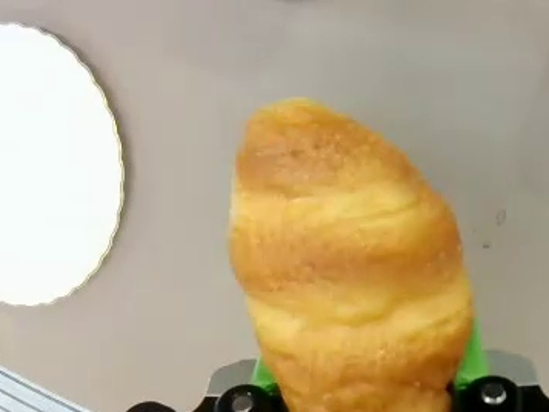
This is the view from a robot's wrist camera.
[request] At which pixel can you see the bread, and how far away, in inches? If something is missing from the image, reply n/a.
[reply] (351, 288), 3.8 inches
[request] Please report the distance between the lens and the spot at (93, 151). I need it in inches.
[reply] 15.4 inches
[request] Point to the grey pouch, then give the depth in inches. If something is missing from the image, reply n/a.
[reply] n/a
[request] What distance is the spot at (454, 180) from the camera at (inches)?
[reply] 14.3 inches
